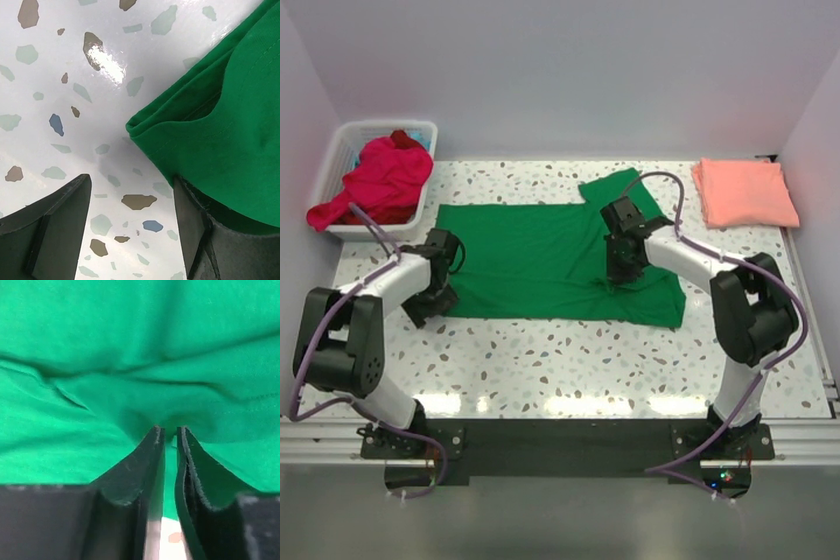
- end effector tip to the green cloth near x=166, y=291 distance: 65 mm
